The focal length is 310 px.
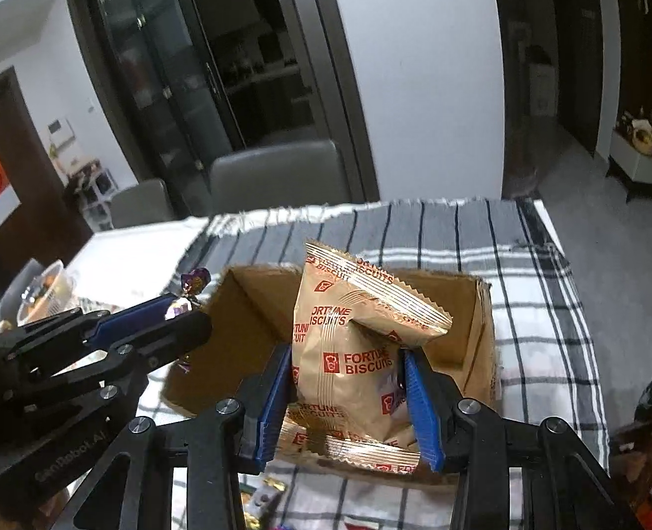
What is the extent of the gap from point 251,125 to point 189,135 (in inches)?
68.32

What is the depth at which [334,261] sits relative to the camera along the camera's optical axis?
0.121 m

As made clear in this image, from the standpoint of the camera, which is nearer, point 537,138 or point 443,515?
point 443,515

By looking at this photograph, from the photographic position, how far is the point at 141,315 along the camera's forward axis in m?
0.141

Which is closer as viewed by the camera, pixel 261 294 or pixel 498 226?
pixel 261 294

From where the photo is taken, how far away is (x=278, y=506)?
24.2cm

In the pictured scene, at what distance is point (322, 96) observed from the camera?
4.435ft

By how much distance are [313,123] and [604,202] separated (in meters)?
2.905

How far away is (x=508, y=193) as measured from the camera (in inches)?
53.78

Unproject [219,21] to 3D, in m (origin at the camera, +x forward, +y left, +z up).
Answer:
(2.594, 1.311, 2.837)

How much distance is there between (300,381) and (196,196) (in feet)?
6.843

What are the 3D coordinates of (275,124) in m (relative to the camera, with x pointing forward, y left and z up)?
(3.292, 0.612, 1.636)

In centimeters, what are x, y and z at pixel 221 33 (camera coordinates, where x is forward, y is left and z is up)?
(272.5, 129.9, 273.6)

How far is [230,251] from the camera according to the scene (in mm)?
592

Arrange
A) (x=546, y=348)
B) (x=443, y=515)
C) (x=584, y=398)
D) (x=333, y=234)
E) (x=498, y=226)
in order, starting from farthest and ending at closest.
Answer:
(x=333, y=234) > (x=498, y=226) > (x=546, y=348) > (x=584, y=398) > (x=443, y=515)

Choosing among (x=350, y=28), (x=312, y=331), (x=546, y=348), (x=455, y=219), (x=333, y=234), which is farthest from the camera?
(x=350, y=28)

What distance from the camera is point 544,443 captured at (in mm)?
54

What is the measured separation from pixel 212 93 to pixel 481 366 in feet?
5.396

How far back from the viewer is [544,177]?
163.5 cm

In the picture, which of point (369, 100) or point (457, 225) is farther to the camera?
point (369, 100)

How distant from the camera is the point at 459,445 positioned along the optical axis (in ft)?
0.206

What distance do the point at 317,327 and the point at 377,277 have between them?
0.029 m

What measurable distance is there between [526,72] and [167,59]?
309.6 centimetres
